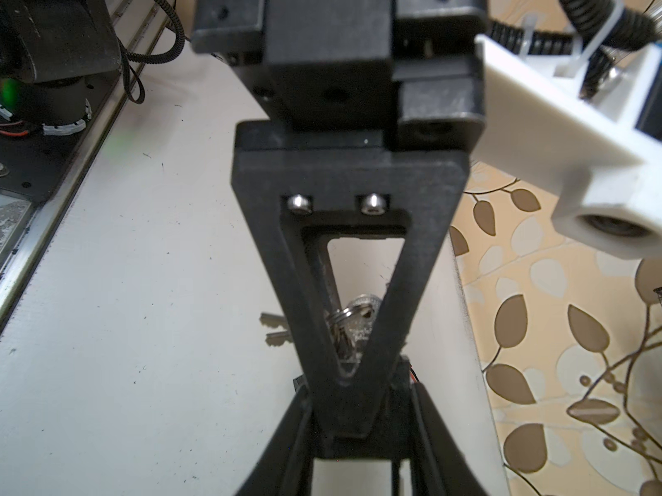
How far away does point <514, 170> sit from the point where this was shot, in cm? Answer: About 9.8 centimetres.
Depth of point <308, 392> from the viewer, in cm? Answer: About 8.5 centimetres.
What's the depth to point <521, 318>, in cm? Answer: About 56.8 centimetres.
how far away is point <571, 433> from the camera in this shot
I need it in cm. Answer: About 45.6 centimetres.
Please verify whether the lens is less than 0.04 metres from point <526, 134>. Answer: Nope.
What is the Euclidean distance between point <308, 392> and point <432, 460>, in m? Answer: About 0.038 metres.
